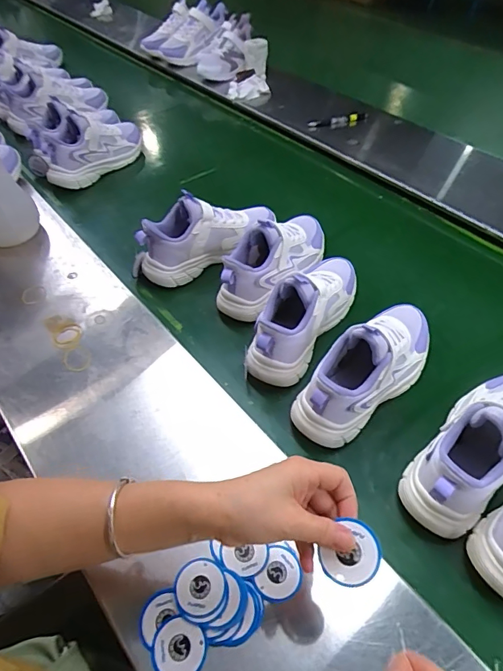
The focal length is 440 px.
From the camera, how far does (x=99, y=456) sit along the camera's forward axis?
1.722 feet

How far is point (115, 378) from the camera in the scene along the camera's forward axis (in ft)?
1.886

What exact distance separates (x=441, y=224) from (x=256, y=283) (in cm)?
42.9

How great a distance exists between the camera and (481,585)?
0.438 metres

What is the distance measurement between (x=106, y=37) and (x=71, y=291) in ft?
4.453

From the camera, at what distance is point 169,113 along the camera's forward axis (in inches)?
48.61

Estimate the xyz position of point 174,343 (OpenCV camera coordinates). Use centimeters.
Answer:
(-10.7, 1.1, 60.6)

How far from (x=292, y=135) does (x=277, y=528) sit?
0.918m

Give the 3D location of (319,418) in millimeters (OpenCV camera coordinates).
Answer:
(79, 97, 510)

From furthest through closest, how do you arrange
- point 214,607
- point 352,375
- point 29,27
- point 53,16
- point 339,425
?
point 29,27 → point 53,16 → point 352,375 → point 339,425 → point 214,607

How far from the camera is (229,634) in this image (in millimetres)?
391

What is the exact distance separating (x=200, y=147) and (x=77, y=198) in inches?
15.15

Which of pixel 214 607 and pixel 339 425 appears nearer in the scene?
pixel 214 607

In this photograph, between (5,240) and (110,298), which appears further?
(5,240)

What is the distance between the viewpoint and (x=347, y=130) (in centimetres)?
104.6

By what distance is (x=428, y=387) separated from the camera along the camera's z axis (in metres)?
0.593

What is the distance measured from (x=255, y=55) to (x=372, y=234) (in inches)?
27.65

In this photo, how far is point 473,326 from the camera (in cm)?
68.5

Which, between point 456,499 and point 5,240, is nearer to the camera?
point 456,499

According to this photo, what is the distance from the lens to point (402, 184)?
34.78 inches

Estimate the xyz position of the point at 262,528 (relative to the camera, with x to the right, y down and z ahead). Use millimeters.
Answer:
(8, 143, 324)

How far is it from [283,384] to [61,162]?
668 mm

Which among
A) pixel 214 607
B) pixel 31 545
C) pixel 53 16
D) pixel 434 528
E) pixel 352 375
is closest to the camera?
pixel 31 545
